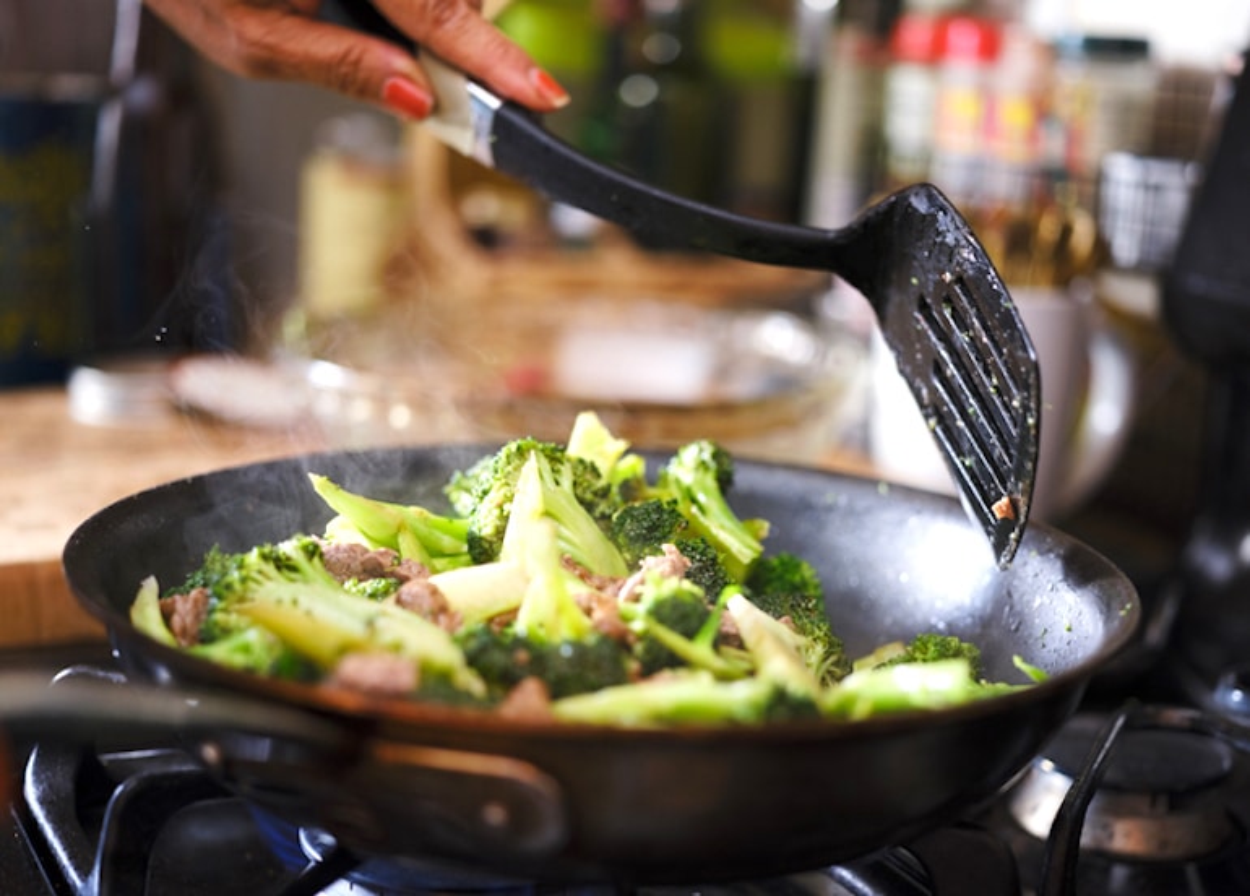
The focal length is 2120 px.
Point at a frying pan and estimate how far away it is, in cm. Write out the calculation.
Pixel: (609, 770)
Endpoints: (0, 697), (1080, 697)
Apparent size = 1080 - 0 = 1080 px
Actual size: about 24.6 cm
Depth = focal length * actual size / apparent size = 2120 * 24.6 / 1080 = 48.3 cm
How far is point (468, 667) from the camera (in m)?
0.516
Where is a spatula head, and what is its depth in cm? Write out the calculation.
Pixel: (961, 356)
Endpoints: (909, 187), (1010, 560)
Apparent size = sqrt((1010 - 909)^2 + (560 - 187)^2) = 386 px
Actual size: about 11.0 cm
Depth = focal length * actual size / apparent size = 2120 * 11.0 / 386 = 60.4 cm
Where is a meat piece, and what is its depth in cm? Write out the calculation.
Pixel: (375, 674)
Endpoints: (331, 672), (419, 676)
Apparent size = sqrt((419 - 331)^2 + (676 - 672)^2) = 88 px
Actual size: about 2.0 cm
Depth = focal length * actual size / apparent size = 2120 * 2.0 / 88 = 48.2 cm
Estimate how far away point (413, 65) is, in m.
0.694
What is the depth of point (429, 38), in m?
0.686
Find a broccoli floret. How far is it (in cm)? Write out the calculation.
Pixel: (336, 616)
Endpoints: (236, 573), (479, 680)
Apparent size = sqrt((479 - 236)^2 + (680 - 573)^2) = 266 px
Actual size: about 6.6 cm
Depth = focal length * actual size / apparent size = 2120 * 6.6 / 266 = 52.6 cm
